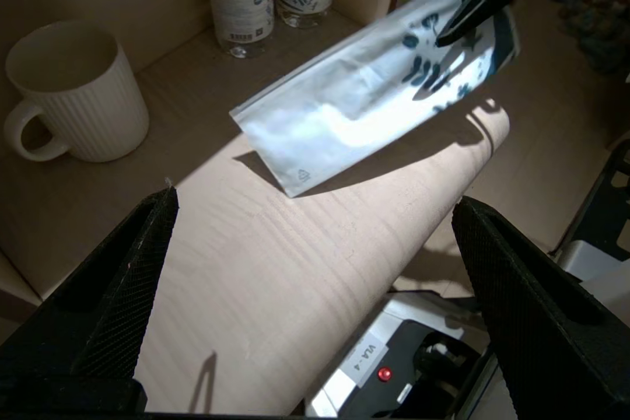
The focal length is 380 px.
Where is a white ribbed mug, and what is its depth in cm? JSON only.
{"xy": [68, 70], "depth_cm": 34.9}
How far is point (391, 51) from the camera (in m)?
0.300
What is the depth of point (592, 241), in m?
0.454
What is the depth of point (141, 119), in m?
0.367
